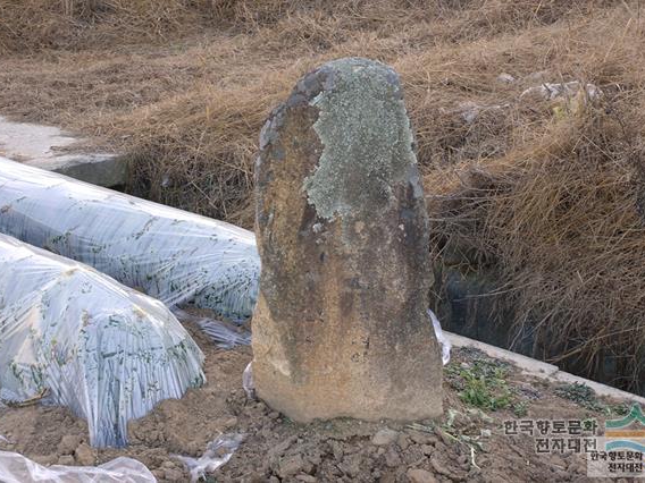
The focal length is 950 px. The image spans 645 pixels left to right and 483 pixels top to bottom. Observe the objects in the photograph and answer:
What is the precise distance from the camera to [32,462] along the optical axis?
7.29 feet

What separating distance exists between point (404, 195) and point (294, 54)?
4508 mm

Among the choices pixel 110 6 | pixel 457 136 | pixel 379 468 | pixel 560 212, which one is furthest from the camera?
pixel 110 6

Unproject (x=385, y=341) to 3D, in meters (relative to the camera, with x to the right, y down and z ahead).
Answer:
(0.16, 0.25, 2.33)

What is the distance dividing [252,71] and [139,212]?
294 cm

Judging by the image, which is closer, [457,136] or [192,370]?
[192,370]

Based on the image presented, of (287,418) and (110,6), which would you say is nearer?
(287,418)

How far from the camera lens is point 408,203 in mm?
2293

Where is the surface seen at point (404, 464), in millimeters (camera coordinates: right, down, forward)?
(196, 531, 2248)

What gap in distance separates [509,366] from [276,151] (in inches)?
43.0

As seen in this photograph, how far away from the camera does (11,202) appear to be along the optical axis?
348cm

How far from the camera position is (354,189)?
2.27m

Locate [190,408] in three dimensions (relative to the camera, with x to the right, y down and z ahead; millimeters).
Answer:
(-345, 437, 2471)

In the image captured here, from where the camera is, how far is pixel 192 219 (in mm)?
3378

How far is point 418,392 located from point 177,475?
625 mm

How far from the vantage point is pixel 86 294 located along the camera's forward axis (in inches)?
102

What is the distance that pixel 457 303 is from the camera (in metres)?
3.84

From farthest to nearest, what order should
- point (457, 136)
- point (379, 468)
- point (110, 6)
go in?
point (110, 6), point (457, 136), point (379, 468)

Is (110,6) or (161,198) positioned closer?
(161,198)

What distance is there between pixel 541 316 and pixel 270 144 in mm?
1635

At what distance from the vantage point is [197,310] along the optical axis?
3.11m

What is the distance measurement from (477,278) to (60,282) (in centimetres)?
180

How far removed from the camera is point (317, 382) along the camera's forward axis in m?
2.36
